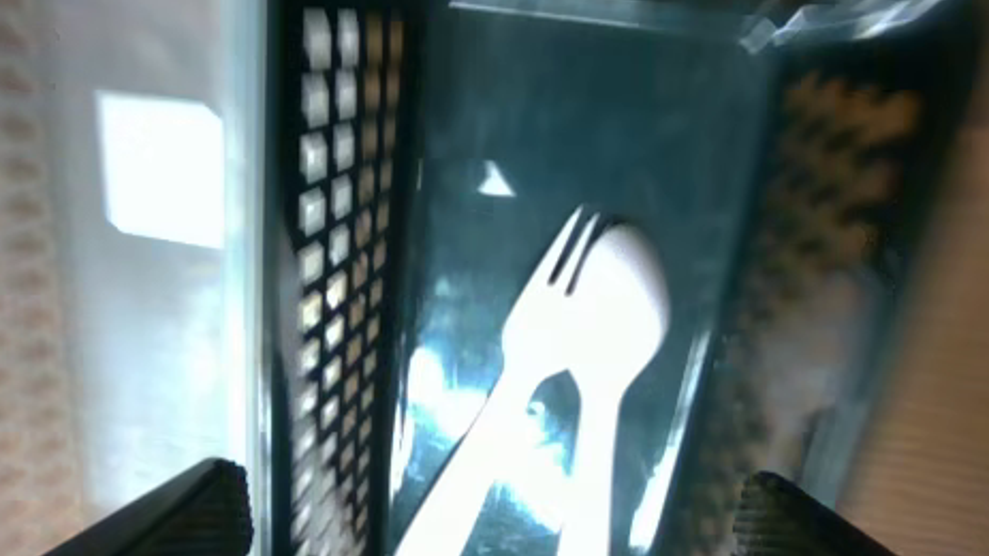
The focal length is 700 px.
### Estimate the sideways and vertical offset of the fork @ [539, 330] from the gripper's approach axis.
The gripper should go 2 cm to the right and 4 cm down.

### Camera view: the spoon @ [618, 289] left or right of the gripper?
I'd say right.

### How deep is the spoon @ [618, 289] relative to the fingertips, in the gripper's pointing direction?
About 12 cm.

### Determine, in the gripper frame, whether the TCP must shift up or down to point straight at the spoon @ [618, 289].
Move down.

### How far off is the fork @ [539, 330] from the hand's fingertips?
Roughly 13 cm.

